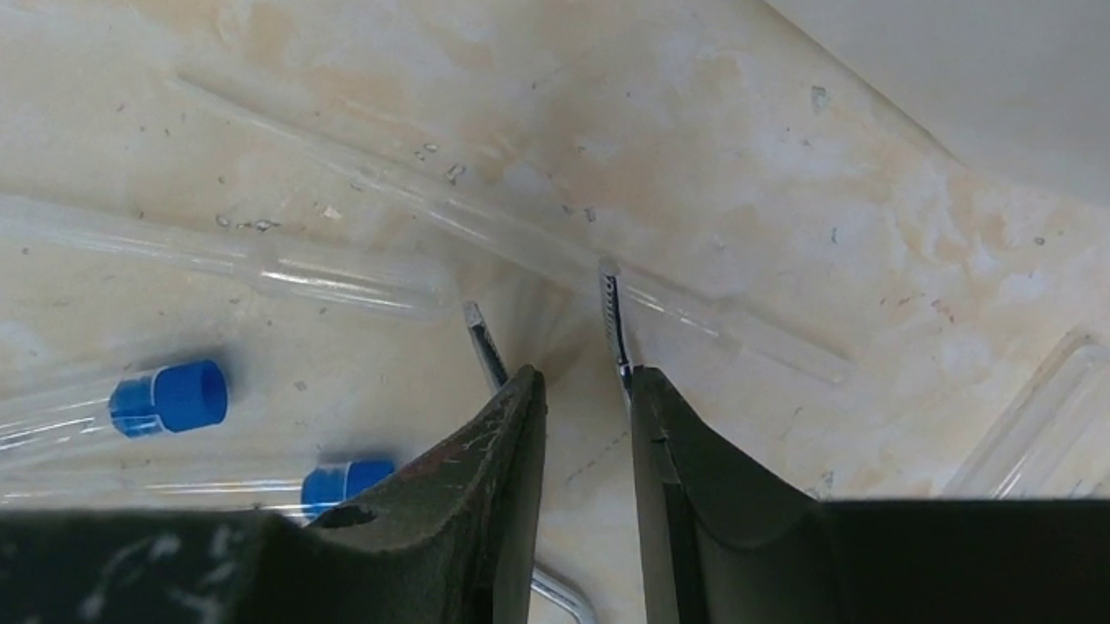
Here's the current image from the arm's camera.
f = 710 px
How far from the camera would you say the blue cap located at 173,401 is, in inches? Reply in plain English.
Close to 5.1 inches.

From this photo, how wide is the blue cap located at 173,401, in inches? Reply in plain English.
I'd estimate 0.5 inches.

